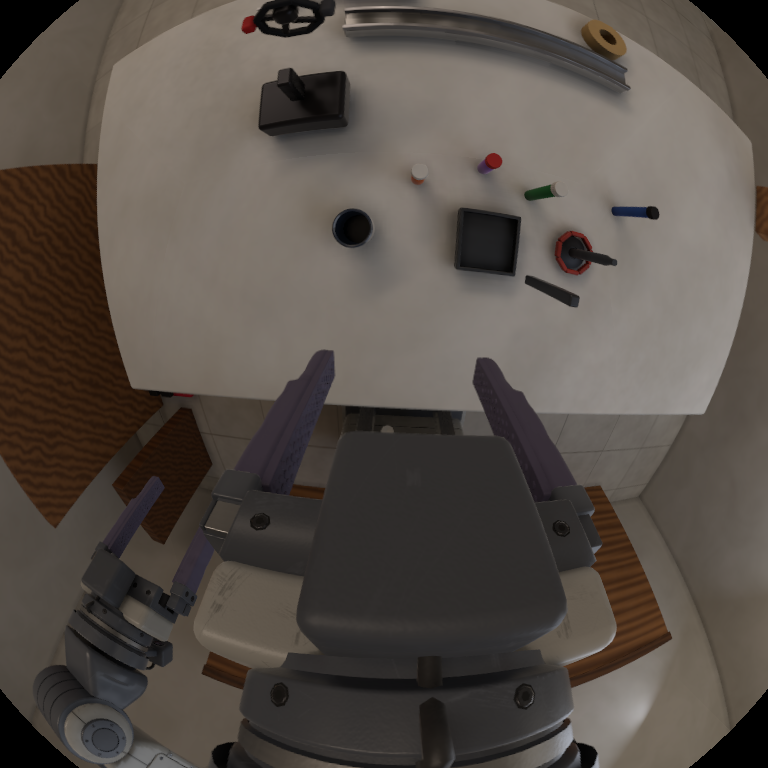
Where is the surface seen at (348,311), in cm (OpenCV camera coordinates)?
(-5.9, -12.0, 47.8)

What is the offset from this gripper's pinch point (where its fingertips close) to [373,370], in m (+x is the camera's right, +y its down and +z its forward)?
(-0.031, -0.014, 0.361)

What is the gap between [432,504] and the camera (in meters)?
0.037

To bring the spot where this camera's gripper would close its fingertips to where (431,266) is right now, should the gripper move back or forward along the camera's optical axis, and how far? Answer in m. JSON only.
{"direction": "forward", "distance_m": 0.267}

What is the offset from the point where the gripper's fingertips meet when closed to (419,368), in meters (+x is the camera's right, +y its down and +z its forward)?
(0.051, -0.017, 0.354)

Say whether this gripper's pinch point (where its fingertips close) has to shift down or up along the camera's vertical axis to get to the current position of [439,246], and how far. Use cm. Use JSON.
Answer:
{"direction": "up", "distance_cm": 20.3}

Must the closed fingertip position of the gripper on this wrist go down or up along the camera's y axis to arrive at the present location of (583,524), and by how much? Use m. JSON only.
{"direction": "down", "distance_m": 0.050}

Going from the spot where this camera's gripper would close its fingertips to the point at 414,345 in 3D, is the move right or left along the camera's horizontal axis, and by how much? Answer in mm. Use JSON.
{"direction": "right", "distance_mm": 40}

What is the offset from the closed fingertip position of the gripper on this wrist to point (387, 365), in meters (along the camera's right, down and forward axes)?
(-0.006, -0.023, 0.354)

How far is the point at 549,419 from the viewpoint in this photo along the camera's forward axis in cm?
153.5

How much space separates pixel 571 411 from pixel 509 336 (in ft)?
0.800

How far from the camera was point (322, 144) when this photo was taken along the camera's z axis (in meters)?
0.343

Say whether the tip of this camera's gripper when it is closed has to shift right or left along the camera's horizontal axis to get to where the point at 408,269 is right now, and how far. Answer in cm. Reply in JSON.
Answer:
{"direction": "right", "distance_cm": 2.6}

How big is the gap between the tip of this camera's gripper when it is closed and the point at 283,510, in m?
0.121

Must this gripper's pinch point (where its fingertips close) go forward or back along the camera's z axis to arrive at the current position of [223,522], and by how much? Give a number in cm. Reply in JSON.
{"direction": "back", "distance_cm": 10.6}

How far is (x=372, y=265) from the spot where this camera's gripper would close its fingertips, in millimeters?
325

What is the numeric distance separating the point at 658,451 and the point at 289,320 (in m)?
2.781

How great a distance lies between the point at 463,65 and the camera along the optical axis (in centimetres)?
25.6

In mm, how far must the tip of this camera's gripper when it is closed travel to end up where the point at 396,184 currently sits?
356

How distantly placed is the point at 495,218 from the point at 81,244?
178.5cm
